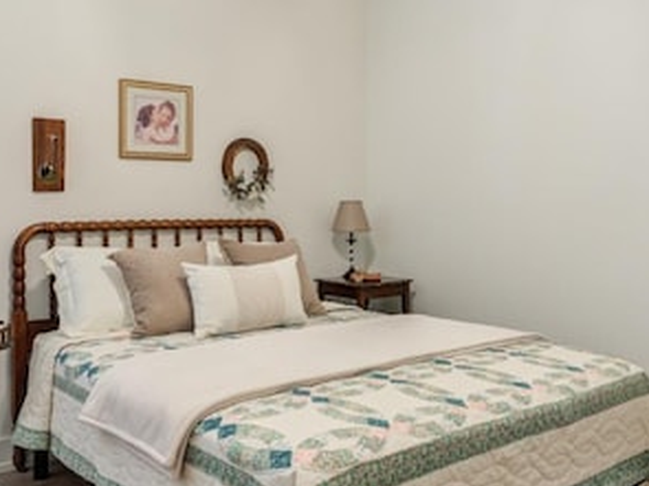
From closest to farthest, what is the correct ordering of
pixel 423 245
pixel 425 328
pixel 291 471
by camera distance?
pixel 291 471
pixel 425 328
pixel 423 245

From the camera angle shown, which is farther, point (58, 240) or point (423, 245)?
point (423, 245)

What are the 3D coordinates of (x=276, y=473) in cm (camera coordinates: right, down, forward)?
(-12, 56, 175)

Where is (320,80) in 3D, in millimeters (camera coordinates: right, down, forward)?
(-26, -1073, 4494)

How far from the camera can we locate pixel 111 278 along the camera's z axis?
3.28 metres

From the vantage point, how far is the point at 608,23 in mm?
3326

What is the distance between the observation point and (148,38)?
3715 millimetres

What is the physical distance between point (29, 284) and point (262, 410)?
1.84 meters

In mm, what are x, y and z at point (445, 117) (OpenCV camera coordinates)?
(740, -770, 4179)

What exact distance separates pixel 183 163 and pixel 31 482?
173 centimetres

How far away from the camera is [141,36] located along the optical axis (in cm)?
369

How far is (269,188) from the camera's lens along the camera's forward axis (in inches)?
170

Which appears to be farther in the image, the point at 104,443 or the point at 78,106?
the point at 78,106

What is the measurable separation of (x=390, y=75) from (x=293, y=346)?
7.88 ft

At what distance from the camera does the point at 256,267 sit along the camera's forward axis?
3308 mm

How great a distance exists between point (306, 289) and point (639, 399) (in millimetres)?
1642

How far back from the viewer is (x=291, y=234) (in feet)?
14.6

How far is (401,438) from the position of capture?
192cm

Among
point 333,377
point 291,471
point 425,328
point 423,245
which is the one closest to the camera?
point 291,471

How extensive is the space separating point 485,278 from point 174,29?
2240 mm

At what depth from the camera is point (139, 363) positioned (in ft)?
8.29

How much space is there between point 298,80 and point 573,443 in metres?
2.86

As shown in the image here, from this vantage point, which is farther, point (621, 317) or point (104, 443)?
point (621, 317)
